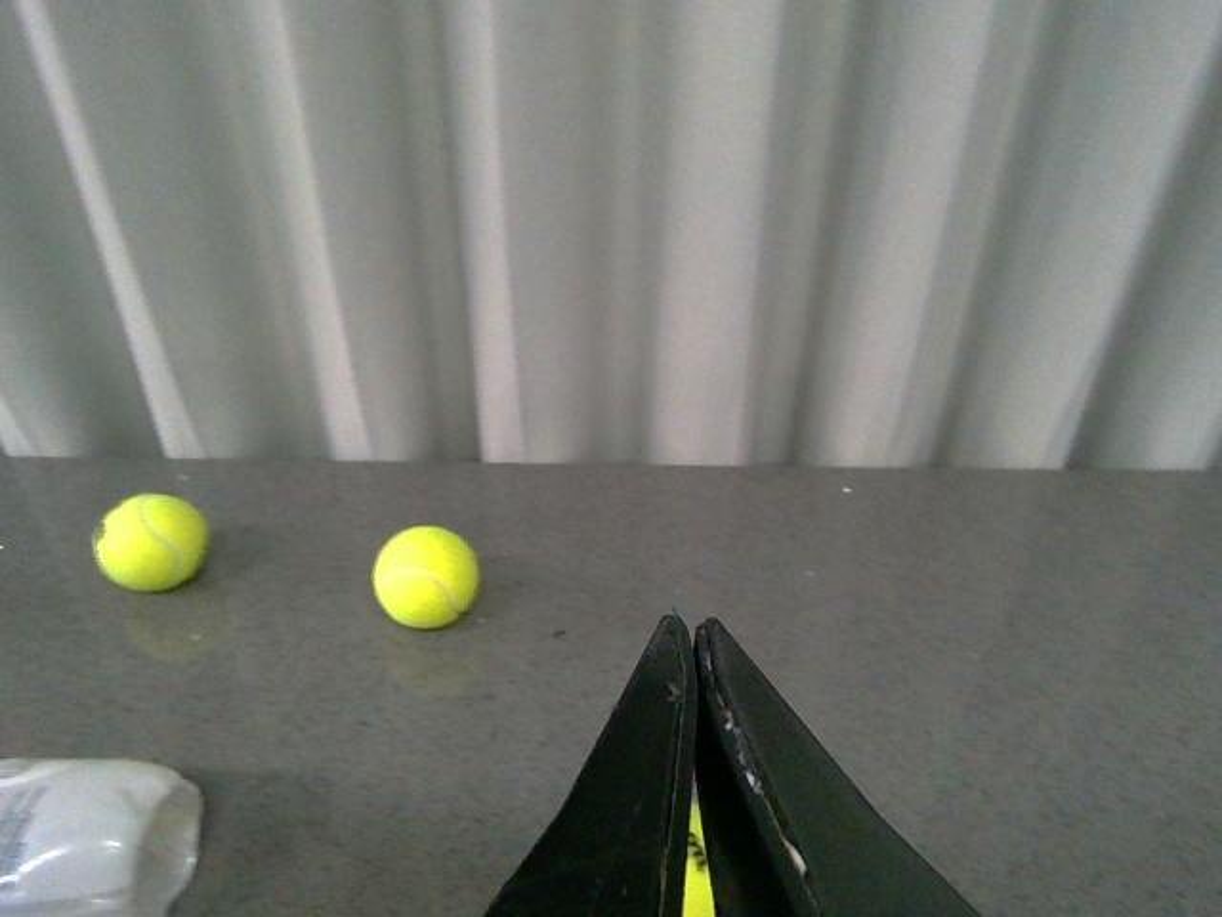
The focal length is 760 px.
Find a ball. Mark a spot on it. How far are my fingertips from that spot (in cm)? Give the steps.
Where the fingertips would meet: at (671, 638), depth: about 10.0 cm
Ball: at (426, 572), depth: about 48.3 cm
Ahead = object depth - fingertip depth = 48.3 - 10.0 = 38.3 cm
Right of the fingertips: about -12.6 cm
Down from the fingertips: about 4.4 cm
Straight-line distance = sqrt(ahead^2 + right^2 + down^2) = sqrt(38.3^2 + (-12.6)^2 + 4.4^2) = 40.6 cm
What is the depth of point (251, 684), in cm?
47.0
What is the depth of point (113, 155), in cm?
55.9
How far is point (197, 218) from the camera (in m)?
0.610
